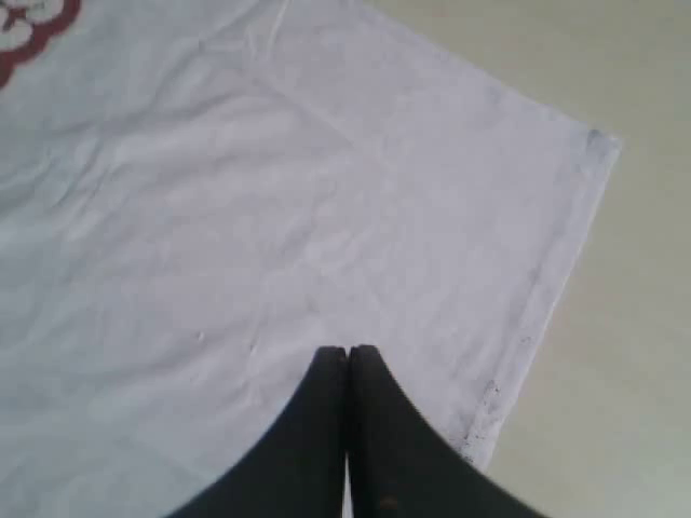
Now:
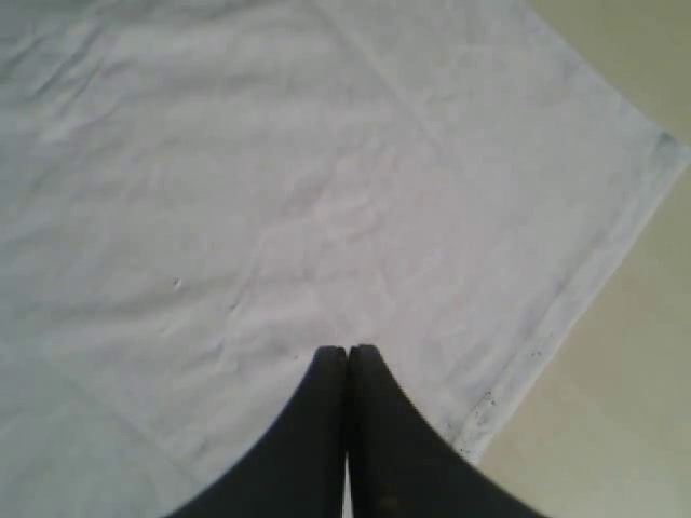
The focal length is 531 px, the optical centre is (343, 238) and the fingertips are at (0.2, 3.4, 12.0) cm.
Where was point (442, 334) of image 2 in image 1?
[438, 337]
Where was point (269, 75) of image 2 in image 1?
[247, 150]
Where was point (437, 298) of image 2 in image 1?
[428, 306]
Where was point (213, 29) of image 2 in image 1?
[195, 124]
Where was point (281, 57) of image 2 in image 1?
[255, 135]
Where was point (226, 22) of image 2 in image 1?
[205, 116]
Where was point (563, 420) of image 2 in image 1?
[564, 395]
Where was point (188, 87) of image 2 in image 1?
[182, 174]
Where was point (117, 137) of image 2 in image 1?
[129, 225]
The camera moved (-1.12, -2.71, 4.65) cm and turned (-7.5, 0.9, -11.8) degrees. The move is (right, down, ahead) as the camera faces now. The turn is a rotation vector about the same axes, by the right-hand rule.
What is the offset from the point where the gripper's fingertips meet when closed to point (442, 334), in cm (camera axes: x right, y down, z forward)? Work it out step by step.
Match in image 1: (438, 337)
Lens distortion: small
Corrected for the turn = (438, 337) rotated by (7.5, -0.9, 11.8) degrees = (413, 283)
Disparity in y = 283 − 334 = -51 px
Pixels from centre = 283 − 238 = 45 px
Depth = (focal length × move down − pixels from centre × move ahead) ÷ disparity = (531 × (-2.71) − 45 × 4.65) ÷ (-51) = (-1439.01 − 209.25) ÷ (-51) = -1648.26 ÷ (-51) = 32.3 cm
Right of the camera = (x − centre x) × depth ÷ focal length = (442 − 343) × 32.3 ÷ 531 = 6.0 cm
Down from the camera = (y − centre y) × depth ÷ focal length = (334 − 238) × 32.3 ÷ 531 = 5.8 cm
From the fingertips = (right, down, depth) − fingertips = (6.0, 5.8, 32.3) − (0.2, 3.4, 12.0) = (5.8, 2.4, 20.3) cm
Would closing now pinch that exact spot? no
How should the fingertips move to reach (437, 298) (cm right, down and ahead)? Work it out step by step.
Match in image 1: (428, 306)
Lens distortion: small
Corrected for the turn = (428, 306) rotated by (7.5, -0.9, 11.8) degrees = (410, 251)
Disparity in y = 251 − 298 = -47 px
Pixels from centre = 251 − 238 = 13 px
Depth = (focal length × move down − pixels from centre × move ahead) ÷ disparity = (531 × (-2.71) − 13 × 4.65) ÷ (-47) = (-1439.01 − 60.45) ÷ (-47) = -1499.46 ÷ (-47) = 31.9 cm
Right of the camera = (x − centre x) × depth ÷ focal length = (437 − 343) × 31.9 ÷ 531 = 5.6 cm
Down from the camera = (y − centre y) × depth ÷ focal length = (298 − 238) × 31.9 ÷ 531 = 3.6 cm
From the fingertips = (right, down, depth) − fingertips = (5.6, 3.6, 31.9) − (0.2, 3.4, 12.0) = (5.4, 0.2, 19.9) cm
Would closing now pinch that exact spot? no
